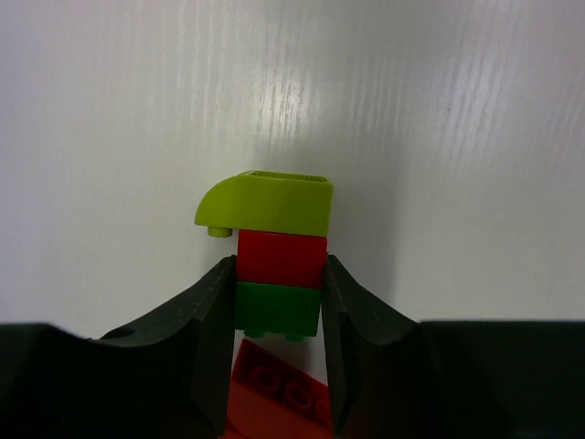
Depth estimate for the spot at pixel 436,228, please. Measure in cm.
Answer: It's about 15.6cm away.
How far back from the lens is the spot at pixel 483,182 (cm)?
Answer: Around 15.2cm.
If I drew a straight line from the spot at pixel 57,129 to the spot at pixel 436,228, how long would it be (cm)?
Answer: The distance is about 16.9cm.
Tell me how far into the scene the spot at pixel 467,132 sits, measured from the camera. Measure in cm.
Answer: 14.8cm or so.
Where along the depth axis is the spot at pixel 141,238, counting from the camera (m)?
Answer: About 0.160m from the camera.
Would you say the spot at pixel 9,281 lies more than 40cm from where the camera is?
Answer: no
